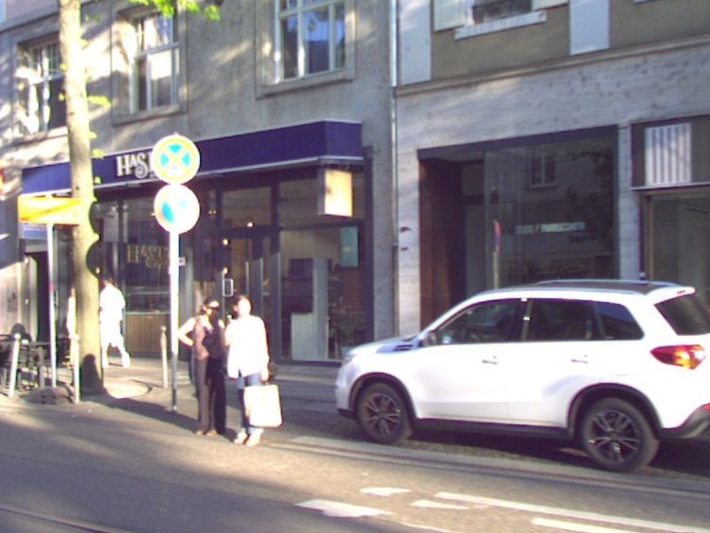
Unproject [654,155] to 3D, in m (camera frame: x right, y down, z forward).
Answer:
(3.89, -1.42, 12.75)

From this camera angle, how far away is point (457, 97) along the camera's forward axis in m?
14.6

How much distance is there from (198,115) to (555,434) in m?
11.4

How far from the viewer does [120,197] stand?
19666 mm

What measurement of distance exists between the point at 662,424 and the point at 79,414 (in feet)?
24.7

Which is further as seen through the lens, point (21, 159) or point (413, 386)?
point (21, 159)

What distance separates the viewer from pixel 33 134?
71.8 feet

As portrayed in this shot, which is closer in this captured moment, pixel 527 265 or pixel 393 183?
pixel 393 183

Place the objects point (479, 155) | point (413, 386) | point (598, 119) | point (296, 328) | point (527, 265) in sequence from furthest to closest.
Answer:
point (296, 328) → point (527, 265) → point (479, 155) → point (598, 119) → point (413, 386)

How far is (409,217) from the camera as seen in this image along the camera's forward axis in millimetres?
15128

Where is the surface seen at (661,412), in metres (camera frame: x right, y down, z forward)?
(2.60, 1.22, 8.26)

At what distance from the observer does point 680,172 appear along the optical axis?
41.2ft

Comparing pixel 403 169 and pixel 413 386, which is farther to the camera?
pixel 403 169

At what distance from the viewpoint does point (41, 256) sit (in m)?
22.0

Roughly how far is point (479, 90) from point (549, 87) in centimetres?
111

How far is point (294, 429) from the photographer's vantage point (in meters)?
10.9

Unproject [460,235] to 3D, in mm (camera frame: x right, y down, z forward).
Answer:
(1758, -508, 16063)

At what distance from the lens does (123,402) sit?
13.3 meters

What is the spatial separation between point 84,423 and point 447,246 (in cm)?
681

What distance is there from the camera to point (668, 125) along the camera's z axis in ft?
41.6

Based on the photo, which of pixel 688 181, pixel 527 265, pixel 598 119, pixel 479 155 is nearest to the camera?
pixel 688 181

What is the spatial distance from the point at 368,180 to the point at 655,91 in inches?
232

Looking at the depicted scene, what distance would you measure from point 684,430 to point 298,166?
8.80 meters
